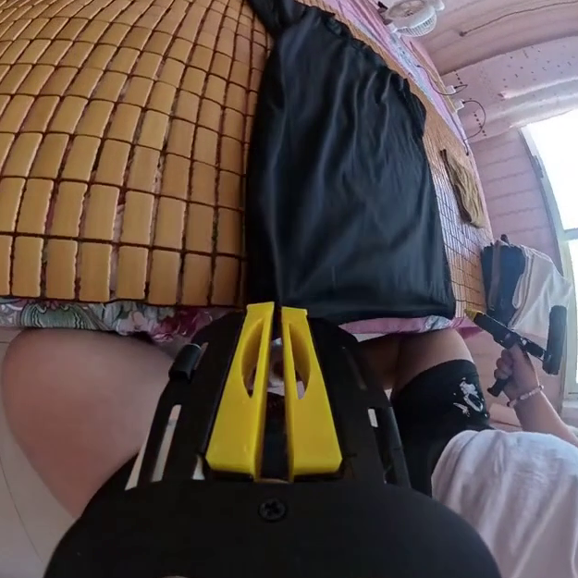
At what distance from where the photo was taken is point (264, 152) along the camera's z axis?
0.215 m

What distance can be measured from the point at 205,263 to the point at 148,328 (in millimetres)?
67

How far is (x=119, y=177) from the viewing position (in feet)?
0.472

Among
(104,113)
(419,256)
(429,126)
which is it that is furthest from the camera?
(429,126)

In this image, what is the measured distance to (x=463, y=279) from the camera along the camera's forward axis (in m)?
0.563

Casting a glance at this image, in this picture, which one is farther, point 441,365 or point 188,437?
point 441,365

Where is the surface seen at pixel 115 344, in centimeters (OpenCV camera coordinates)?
(-12.7, 3.9, 16.1)

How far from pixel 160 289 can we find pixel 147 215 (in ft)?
0.165

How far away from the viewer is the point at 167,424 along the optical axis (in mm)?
64

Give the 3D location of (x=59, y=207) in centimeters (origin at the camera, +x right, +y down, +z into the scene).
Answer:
(-14.3, -5.3, 11.9)

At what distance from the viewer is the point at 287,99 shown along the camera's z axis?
24.8 cm

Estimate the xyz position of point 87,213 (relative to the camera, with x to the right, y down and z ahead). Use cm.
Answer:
(-12.6, -5.0, 13.0)

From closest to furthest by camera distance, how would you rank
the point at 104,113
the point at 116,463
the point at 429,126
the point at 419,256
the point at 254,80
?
the point at 116,463, the point at 104,113, the point at 254,80, the point at 419,256, the point at 429,126

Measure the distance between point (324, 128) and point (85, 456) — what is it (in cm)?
37.1

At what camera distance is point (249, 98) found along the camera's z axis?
0.226 m

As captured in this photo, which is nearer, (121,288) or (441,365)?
(121,288)

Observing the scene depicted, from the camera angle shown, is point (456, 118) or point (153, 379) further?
point (456, 118)

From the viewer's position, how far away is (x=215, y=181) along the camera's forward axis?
192 mm

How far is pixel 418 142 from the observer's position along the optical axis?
1.570 feet

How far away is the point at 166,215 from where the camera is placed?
6.46 inches

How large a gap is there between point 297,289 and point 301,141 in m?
0.160

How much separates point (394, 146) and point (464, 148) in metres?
0.963

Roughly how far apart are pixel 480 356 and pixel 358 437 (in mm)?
1880
